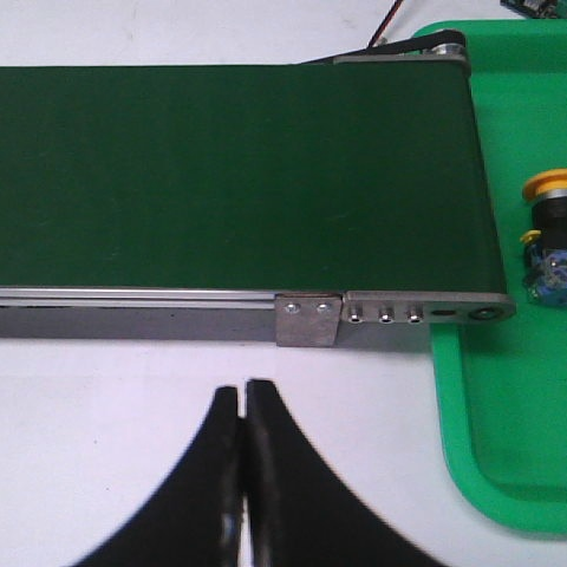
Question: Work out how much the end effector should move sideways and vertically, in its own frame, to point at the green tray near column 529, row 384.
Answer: right by 15.5 cm, down by 10.1 cm

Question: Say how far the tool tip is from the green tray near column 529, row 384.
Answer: 26.0 cm

